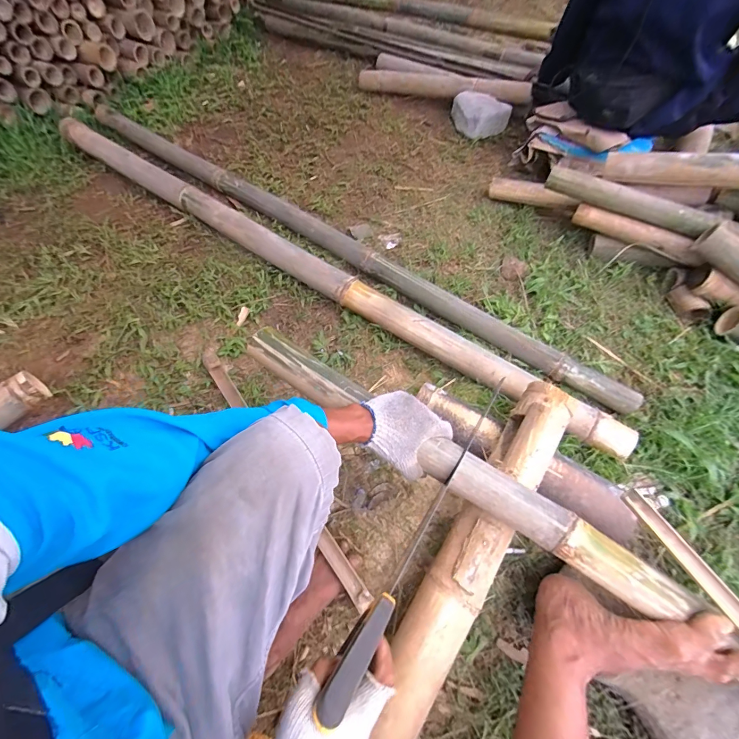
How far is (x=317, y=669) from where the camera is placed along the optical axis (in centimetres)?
38.0

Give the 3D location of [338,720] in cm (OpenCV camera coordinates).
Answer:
(-2.9, 32.5, 34.4)

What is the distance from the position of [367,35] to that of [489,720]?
2.40 m

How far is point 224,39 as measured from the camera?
174.8 cm

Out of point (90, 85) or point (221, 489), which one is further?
point (90, 85)

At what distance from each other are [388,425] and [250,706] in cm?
34.6

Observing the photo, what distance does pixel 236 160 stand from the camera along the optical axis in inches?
51.18

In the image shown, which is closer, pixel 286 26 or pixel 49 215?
pixel 49 215

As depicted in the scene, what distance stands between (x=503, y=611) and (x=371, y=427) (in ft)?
1.40

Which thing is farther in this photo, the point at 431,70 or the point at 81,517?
the point at 431,70

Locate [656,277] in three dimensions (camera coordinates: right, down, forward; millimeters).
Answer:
(783, -251, 1014)

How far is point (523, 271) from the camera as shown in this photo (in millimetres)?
1038

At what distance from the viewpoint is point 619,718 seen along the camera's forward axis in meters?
0.56

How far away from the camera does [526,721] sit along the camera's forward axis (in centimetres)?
45.2

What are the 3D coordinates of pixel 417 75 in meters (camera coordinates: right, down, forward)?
(0.199, -1.215, 1.539)

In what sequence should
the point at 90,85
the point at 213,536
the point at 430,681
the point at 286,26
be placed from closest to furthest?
the point at 213,536 < the point at 430,681 < the point at 90,85 < the point at 286,26

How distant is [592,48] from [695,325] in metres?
0.83

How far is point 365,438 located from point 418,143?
131.7cm

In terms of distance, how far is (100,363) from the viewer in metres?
0.89

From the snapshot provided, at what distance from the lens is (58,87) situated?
1.40 metres

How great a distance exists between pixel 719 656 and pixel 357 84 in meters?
1.99

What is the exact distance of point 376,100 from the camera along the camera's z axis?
1.56m

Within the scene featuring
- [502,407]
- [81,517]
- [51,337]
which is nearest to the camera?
[81,517]
